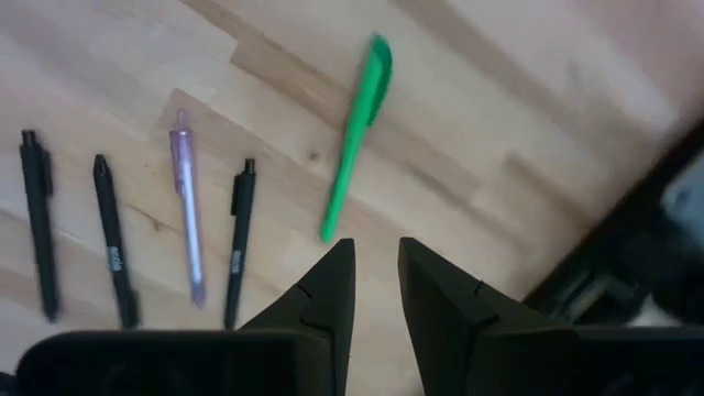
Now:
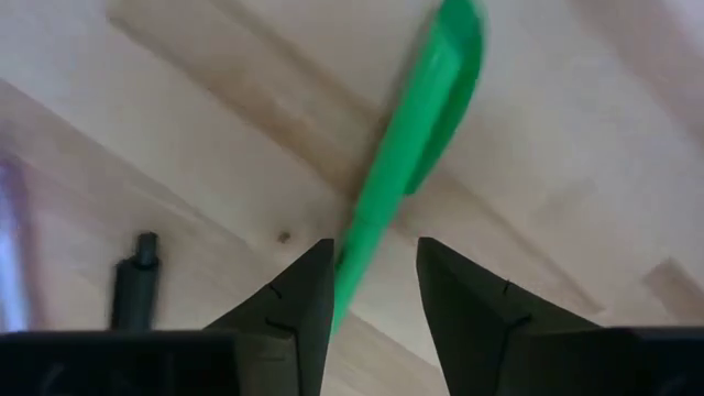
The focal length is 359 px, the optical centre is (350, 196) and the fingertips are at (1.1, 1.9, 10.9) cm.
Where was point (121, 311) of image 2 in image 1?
[237, 201]
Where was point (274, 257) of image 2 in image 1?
[308, 170]
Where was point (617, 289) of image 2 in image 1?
[487, 172]
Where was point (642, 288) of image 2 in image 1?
[503, 172]
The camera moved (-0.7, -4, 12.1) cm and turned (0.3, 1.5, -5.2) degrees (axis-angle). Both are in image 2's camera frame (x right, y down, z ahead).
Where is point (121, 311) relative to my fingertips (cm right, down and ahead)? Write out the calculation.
In image 1: (237, 201)
Lens distortion: small
Corrected for the turn = (237, 201) rotated by (-0.3, -1.5, 5.2) degrees = (227, 192)
Disparity in y = 192 - 311 = -119 px
Pixels from centre = 192 - 196 = -4 px
Depth = (focal length · move down - pixels from centre · move ahead) / disparity = (359 · (-4) - (-4) · 12.1) / (-119) = (-1436 - (-48.4)) / (-119) = -1387.6 / (-119) = 11.7 cm
Right of the camera = (x - centre x) · depth / focal length = (121 - 350) · 11.7 / 359 = -7.5 cm
Down from the camera = (y - centre y) · depth / focal length = (311 - 196) · 11.7 / 359 = 3.7 cm
Offset = (right, down, depth) - fingertips = (-7.5, 3.7, 11.7) - (1.1, 1.9, 10.9) = (-8.6, 1.8, 0.8) cm
Would closing now pinch that exact spot? no
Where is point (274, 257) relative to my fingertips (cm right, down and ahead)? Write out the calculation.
In image 1: (308, 170)
Lens distortion: small
Corrected for the turn = (308, 170) rotated by (-0.3, -1.5, 5.2) degrees = (301, 168)
Disparity in y = 168 - 257 = -89 px
Pixels from centre = 168 - 196 = -28 px
Depth = (focal length · move down - pixels from centre · move ahead) / disparity = (359 · (-4) - (-28) · 12.1) / (-89) = (-1436 - (-338.8)) / (-89) = -1097.2 / (-89) = 12.3 cm
Right of the camera = (x - centre x) · depth / focal length = (274 - 350) · 12.3 / 359 = -2.6 cm
Down from the camera = (y - centre y) · depth / focal length = (257 - 196) · 12.3 / 359 = 2.1 cm
Offset = (right, down, depth) - fingertips = (-2.6, 2.1, 12.3) - (1.1, 1.9, 10.9) = (-3.7, 0.2, 1.4) cm
Would closing now pinch that exact spot? maybe
